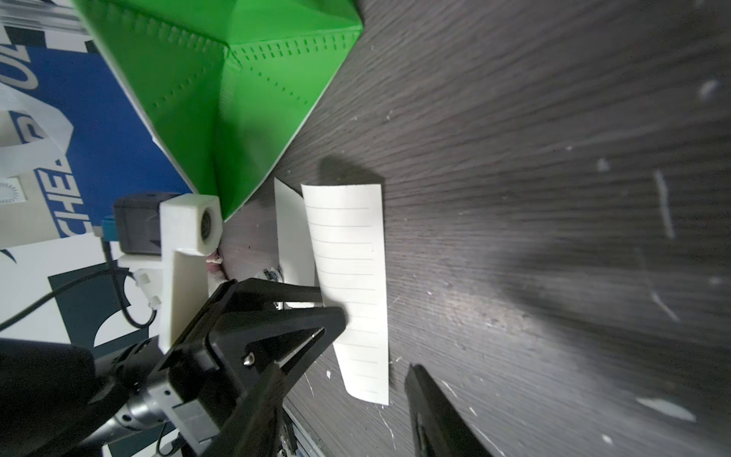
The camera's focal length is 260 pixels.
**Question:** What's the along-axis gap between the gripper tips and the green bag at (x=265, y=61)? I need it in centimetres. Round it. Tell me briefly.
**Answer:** 11 centimetres or so.

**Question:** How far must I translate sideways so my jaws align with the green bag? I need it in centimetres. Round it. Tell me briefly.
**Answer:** 5 centimetres to the left, more or less.

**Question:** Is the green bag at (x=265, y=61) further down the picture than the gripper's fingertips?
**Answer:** No.

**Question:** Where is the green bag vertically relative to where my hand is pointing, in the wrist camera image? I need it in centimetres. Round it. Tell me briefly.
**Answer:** It's 10 centimetres up.

